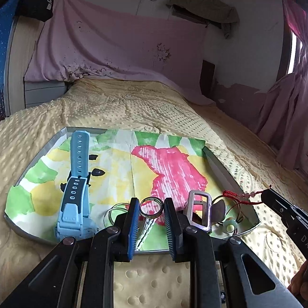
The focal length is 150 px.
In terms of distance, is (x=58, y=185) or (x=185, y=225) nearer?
(x=185, y=225)

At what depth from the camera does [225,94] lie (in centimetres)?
133.5

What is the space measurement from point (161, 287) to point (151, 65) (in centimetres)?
153.2

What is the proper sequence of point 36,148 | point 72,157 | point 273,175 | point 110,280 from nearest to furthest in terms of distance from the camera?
point 110,280 → point 72,157 → point 36,148 → point 273,175

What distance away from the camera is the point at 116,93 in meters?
0.80

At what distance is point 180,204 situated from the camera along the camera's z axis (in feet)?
0.69

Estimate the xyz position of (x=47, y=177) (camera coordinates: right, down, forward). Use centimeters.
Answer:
(-16.7, 3.3, 18.2)

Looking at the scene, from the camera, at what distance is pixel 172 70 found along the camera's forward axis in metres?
1.32

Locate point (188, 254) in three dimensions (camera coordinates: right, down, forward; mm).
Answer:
(19, 53, 62)

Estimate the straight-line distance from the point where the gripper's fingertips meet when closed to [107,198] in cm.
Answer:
8.6

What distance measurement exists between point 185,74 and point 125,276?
1.63 m

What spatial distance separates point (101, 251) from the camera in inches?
2.24

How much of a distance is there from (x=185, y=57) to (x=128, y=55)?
58.3cm

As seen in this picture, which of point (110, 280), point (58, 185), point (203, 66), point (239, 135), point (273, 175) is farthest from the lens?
point (203, 66)

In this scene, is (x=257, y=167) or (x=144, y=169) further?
(x=257, y=167)

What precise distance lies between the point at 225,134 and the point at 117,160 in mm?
731

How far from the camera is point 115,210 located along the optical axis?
0.17 meters

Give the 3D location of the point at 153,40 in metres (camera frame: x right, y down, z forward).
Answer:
(0.003, -1.154, 1.149)

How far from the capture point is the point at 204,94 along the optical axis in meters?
1.51

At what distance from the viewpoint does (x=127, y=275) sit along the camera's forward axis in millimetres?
104

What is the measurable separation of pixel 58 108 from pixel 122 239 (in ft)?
1.69

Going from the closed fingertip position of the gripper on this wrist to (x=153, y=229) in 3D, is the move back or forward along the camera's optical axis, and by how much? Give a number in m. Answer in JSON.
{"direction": "forward", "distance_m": 0.035}

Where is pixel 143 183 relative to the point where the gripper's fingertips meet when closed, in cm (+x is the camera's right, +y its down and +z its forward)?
(-1.5, 0.3, 10.8)

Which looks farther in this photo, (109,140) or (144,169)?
(109,140)

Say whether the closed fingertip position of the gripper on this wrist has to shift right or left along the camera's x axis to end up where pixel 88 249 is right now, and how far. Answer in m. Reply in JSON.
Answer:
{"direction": "left", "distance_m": 0.034}

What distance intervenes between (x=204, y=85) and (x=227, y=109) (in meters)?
0.40

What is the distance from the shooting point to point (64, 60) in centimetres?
82.6
